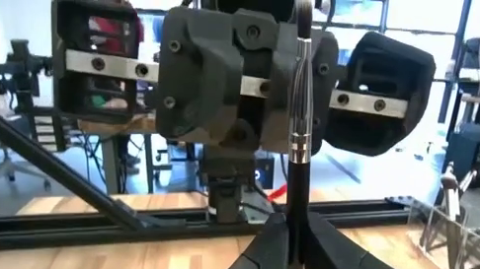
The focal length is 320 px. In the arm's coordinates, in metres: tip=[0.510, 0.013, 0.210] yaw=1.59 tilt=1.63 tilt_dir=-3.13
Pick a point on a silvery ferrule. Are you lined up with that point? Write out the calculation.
Silvery ferrule: at (299, 148)
Going straight down, the gripper lands at: (300, 228)
Offset right in the picture ≈ -0.002 m
Offset up in the picture ≈ -0.005 m (as if seen from straight overhead; perspective puts the point's pixel above the landing spot)
Picture right, in the arm's axes = (cos(yaw), sin(yaw)) = (cos(1.59), sin(1.59)) = (-0.019, 1.000)
Picture up, in the arm's axes = (-sin(yaw), cos(yaw)) = (-1.000, -0.019)
Move = offset right × picture right + offset up × picture up = -0.002 × (-0.019, 1.000) + (-0.005) × (-1.000, -0.019) = (0.005, -0.002) m
Target = tip + move = (0.510, 0.013) + (0.005, -0.002) = (0.515, 0.011) m
Length of the move = √(0.005² + (-0.002)²) = 0.005 m
Lined up (within 0.02 m)? 0.005 < 0.02, so yes
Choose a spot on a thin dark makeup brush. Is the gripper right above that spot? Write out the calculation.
Thin dark makeup brush: at (299, 117)
Going straight down, the gripper lands at: (300, 228)
Offset right in the picture ≈ -0.003 m
Offset up in the picture ≈ -0.005 m (as if seen from straight overhead; perspective puts the point's pixel above the landing spot)
Picture right, in the arm's axes = (cos(yaw), sin(yaw)) = (cos(1.59), sin(1.59)) = (-0.019, 1.000)
Picture up, in the arm's axes = (-sin(yaw), cos(yaw)) = (-1.000, -0.019)
Move = offset right × picture right + offset up × picture up = -0.003 × (-0.019, 1.000) + (-0.005) × (-1.000, -0.019) = (0.005, -0.003) m
Target = tip + move = (0.510, 0.013) + (0.005, -0.003) = (0.515, 0.010) m
Length of the move = √(0.005² + (-0.003)²) = 0.006 m
Lined up (within 0.02 m)? 0.006 < 0.02, so yes
